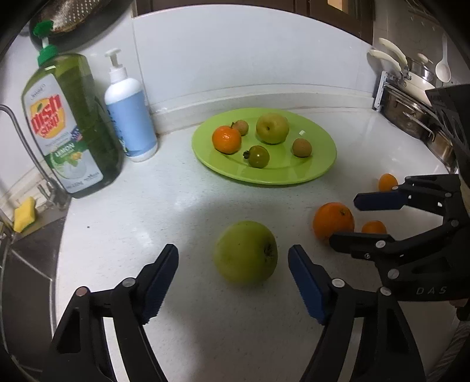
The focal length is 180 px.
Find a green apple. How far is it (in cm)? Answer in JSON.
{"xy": [245, 253], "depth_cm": 11.2}
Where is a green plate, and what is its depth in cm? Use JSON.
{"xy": [317, 167], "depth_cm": 20.8}
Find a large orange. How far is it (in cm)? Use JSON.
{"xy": [333, 222], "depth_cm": 13.7}
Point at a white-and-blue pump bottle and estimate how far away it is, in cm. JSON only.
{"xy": [129, 115], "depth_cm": 20.0}
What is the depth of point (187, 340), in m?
0.107
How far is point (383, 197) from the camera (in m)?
0.126
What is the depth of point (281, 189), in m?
0.208
